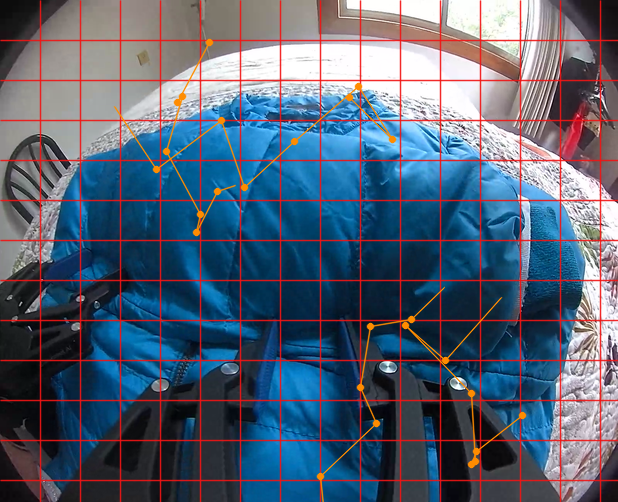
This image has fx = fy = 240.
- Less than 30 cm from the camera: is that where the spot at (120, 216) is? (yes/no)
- Yes
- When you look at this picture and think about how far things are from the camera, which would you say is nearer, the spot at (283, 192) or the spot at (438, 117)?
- The spot at (283, 192)
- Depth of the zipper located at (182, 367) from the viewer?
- Roughly 10.5 cm
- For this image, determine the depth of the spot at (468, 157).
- Roughly 11.1 cm
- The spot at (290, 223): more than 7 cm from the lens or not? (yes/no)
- Yes
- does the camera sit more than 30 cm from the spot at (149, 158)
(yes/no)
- No
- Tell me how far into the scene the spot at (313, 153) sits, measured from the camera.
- Roughly 12.7 cm
